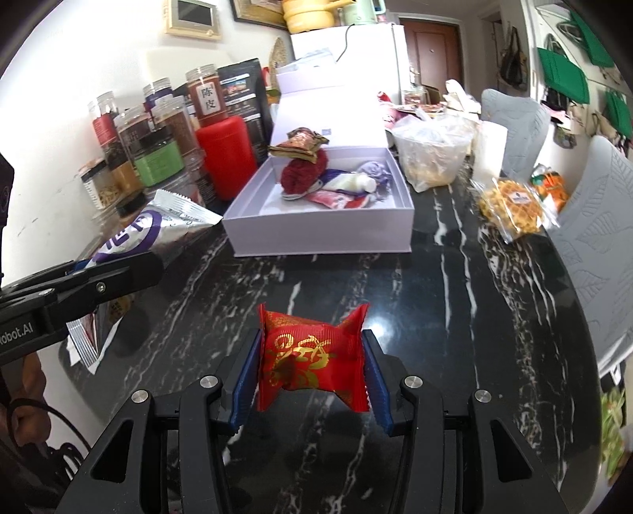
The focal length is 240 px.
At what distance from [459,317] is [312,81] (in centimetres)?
56.5

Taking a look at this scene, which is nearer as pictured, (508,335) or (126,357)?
(508,335)

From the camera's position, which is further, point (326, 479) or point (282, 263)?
point (282, 263)

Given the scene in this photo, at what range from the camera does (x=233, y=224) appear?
0.913 feet

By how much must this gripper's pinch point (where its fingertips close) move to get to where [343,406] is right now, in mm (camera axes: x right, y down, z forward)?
(24, 67, 34)

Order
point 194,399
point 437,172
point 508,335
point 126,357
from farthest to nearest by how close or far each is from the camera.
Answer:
point 437,172 > point 126,357 > point 508,335 > point 194,399

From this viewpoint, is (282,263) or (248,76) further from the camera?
(248,76)

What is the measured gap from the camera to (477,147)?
31.4 centimetres

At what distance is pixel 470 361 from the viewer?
165 mm

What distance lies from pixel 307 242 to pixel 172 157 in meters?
0.23

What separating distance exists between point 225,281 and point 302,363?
22.1cm

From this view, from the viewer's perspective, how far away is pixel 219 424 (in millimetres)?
61

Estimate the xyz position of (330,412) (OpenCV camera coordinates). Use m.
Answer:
(0.015, 0.108, 0.162)

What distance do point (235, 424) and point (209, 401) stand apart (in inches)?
0.47

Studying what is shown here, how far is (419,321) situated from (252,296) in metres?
0.17

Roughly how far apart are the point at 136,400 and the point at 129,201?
35.7 centimetres

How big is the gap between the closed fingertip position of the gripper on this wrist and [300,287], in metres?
0.13

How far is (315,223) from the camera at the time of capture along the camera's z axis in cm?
26.3

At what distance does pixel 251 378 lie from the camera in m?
0.09

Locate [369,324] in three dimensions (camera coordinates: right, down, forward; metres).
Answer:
(0.052, 0.049, 0.213)

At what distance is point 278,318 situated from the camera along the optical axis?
0.11m

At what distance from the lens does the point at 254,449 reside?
0.478 ft

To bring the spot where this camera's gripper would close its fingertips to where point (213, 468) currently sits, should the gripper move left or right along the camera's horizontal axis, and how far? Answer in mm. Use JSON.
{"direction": "left", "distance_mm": 25}

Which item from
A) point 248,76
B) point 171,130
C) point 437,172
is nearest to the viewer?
point 171,130

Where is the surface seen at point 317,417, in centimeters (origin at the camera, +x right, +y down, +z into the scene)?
(0.5, 11.2, 16.1)

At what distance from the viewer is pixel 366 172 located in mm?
363

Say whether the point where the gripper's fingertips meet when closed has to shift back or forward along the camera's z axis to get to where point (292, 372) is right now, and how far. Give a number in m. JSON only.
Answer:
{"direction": "back", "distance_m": 0.038}
